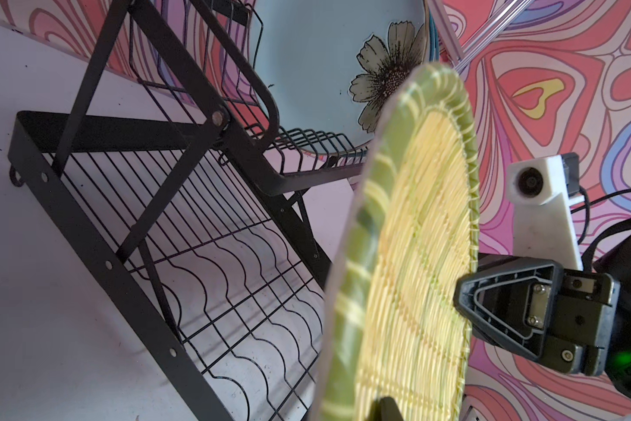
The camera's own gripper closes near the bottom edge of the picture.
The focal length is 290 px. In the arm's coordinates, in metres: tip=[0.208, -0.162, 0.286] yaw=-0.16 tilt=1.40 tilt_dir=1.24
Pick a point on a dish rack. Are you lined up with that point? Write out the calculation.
Dish rack: pixel (162, 191)
Spot straight below the gripper: below the picture
Error right in the picture ~ -0.094 m
Error up in the picture ~ 0.159 m
Picture right, in the arm's axes = (cos(yaw), sin(yaw)) = (cos(-0.16), sin(-0.16)) = (0.987, -0.159)
Picture up, in the arm's axes = (-sin(yaw), cos(yaw)) = (0.159, 0.987)
Move = error right * picture right + error up * picture up = -0.094 * (0.987, -0.159) + 0.159 * (0.159, 0.987) = (-0.067, 0.172) m
Target = tip + move = (0.208, -0.162) + (-0.067, 0.172) = (0.141, 0.010) m
Distance to move = sqrt((-0.067)**2 + 0.172**2) = 0.185 m
Lined up (within 0.02 m)? 0.185 >= 0.02, so no
